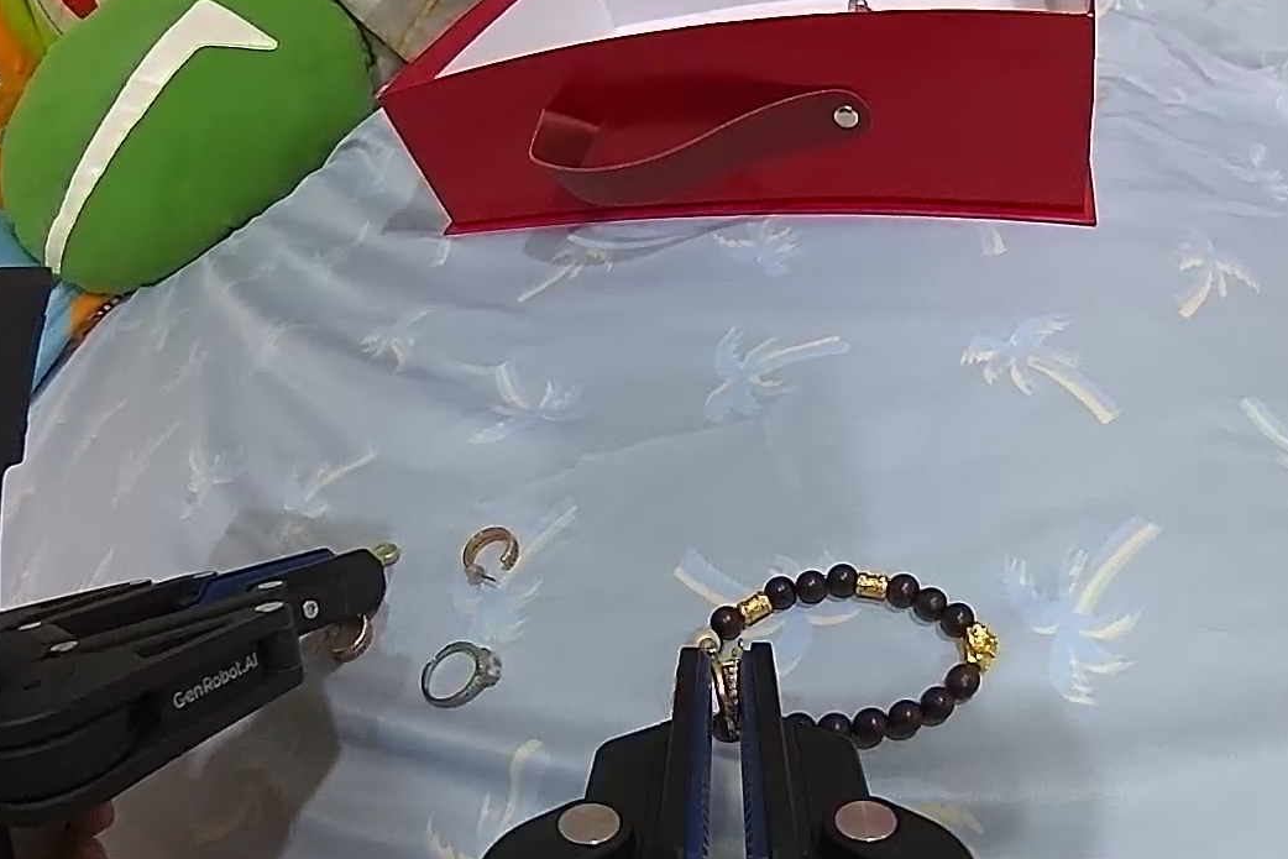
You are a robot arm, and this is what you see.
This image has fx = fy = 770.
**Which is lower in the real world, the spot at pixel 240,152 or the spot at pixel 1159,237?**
the spot at pixel 1159,237

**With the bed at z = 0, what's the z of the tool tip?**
around 48 millimetres

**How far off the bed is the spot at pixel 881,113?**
around 47 millimetres

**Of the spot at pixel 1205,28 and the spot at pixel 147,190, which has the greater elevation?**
the spot at pixel 147,190

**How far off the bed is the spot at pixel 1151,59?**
around 19 millimetres

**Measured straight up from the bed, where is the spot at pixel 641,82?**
around 69 millimetres

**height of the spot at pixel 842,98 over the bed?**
around 56 millimetres

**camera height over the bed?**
around 168 millimetres

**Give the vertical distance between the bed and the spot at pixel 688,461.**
around 0 millimetres

